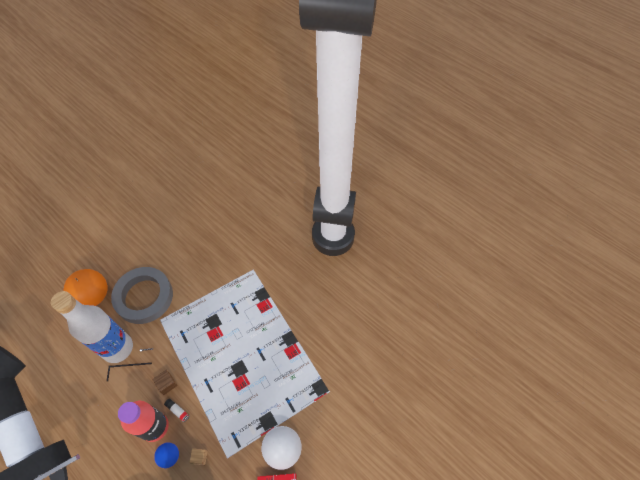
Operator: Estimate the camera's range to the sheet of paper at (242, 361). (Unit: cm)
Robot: 90.3
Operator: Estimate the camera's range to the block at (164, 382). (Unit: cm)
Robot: 85.5
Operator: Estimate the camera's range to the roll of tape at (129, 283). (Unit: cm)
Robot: 96.7
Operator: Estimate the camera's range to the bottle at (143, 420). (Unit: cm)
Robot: 74.6
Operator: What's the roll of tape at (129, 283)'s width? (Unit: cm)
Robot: 11.3
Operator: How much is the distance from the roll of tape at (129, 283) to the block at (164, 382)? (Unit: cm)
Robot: 22.9
